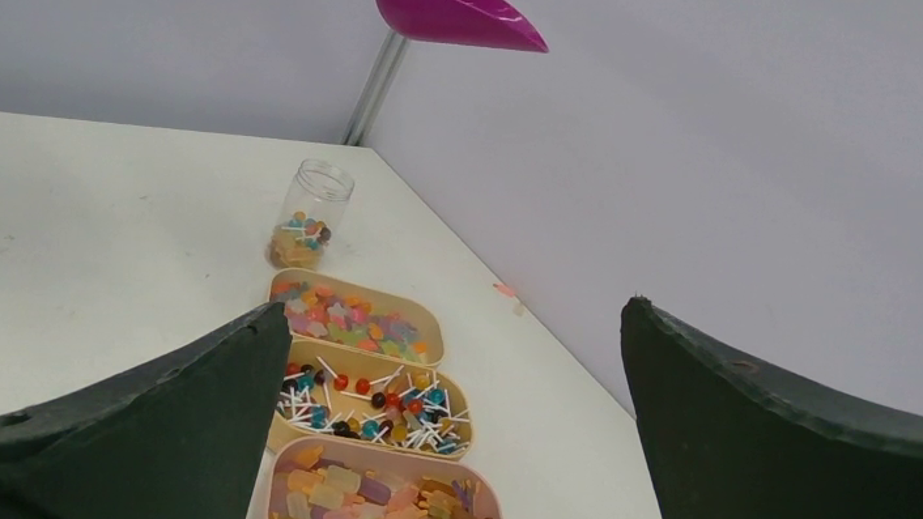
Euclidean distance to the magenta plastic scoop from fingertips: 23.5 cm
